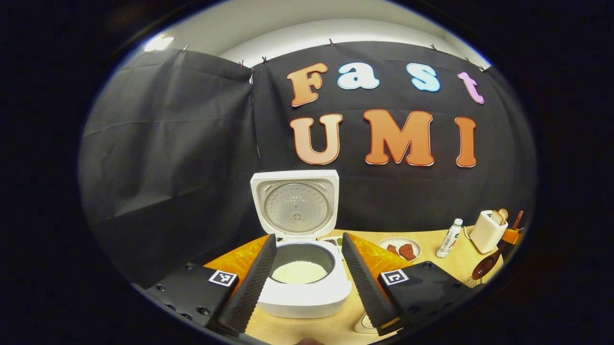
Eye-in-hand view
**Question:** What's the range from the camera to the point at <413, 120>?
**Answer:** The point at <413, 120> sits about 0.562m away.

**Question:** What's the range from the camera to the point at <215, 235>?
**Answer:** The point at <215, 235> sits about 0.686m away.

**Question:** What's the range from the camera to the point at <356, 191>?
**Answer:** The point at <356, 191> sits about 0.786m away.

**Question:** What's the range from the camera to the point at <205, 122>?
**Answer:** The point at <205, 122> sits about 0.647m away.

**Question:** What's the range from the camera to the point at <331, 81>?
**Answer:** The point at <331, 81> sits about 0.723m away.

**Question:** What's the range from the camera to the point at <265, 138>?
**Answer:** The point at <265, 138> sits about 1.025m away.

